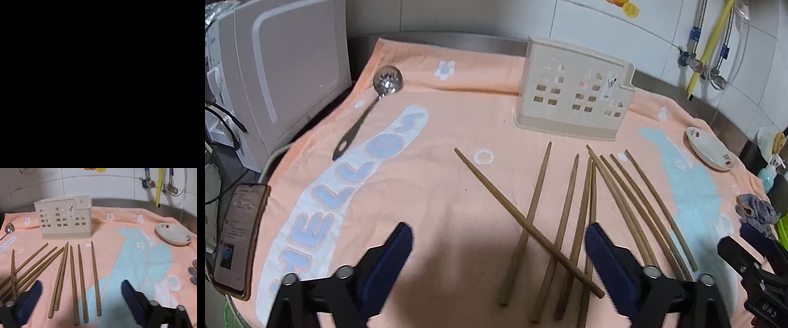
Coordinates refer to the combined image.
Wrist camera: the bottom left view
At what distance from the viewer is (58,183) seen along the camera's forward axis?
1.400 feet

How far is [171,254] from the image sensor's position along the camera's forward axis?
30.3 centimetres

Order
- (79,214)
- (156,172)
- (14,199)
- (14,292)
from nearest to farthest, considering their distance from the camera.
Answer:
1. (14,292)
2. (79,214)
3. (156,172)
4. (14,199)

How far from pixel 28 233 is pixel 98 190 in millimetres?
381

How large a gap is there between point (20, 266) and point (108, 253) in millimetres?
252

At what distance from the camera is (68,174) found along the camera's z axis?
0.406 meters

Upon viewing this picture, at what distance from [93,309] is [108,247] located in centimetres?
20.2

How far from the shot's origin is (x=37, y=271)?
23.5 centimetres

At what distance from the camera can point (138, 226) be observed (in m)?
0.477

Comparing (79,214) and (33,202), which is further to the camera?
(33,202)

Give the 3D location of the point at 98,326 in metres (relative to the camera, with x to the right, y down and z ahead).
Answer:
(0.004, 0.124, 0.143)

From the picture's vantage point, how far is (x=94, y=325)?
14.5 centimetres

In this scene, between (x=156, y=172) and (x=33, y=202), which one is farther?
(x=33, y=202)

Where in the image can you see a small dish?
(172, 233)

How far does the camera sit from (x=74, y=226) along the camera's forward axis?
0.356m

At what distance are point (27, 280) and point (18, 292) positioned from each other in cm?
4.1

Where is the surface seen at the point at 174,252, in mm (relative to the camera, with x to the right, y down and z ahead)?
(265, 13, 312)

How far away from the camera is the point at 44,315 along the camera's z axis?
0.488ft
